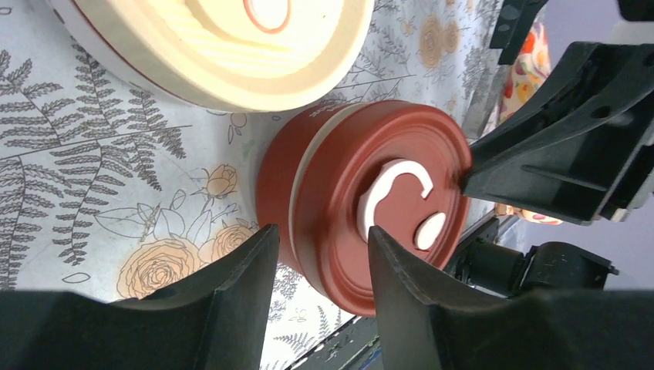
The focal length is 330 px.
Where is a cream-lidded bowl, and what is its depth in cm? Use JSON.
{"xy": [230, 55], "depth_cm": 10.7}
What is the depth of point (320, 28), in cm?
12.9
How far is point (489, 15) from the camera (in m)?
0.383
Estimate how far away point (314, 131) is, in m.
0.168
